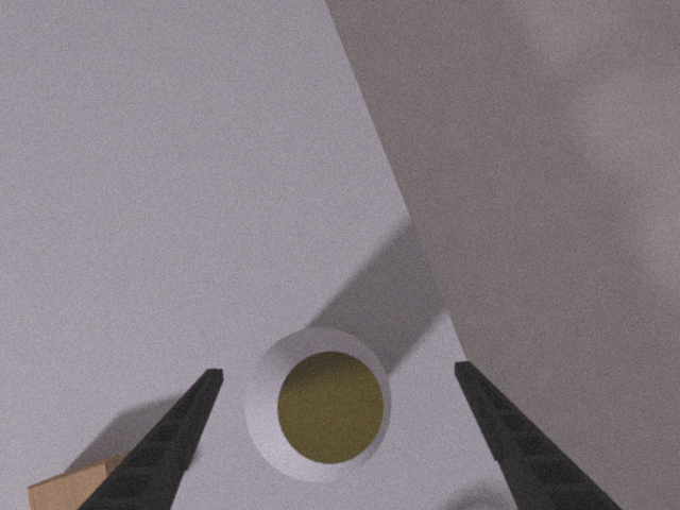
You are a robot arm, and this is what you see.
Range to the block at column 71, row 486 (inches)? around 7.6 in
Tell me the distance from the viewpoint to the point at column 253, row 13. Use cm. around 31.9 cm
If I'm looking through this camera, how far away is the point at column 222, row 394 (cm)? around 24.3 cm
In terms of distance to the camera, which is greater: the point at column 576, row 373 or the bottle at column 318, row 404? the point at column 576, row 373
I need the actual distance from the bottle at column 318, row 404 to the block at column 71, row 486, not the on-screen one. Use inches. around 5.7 in
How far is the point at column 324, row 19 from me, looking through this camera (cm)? around 32.5 cm
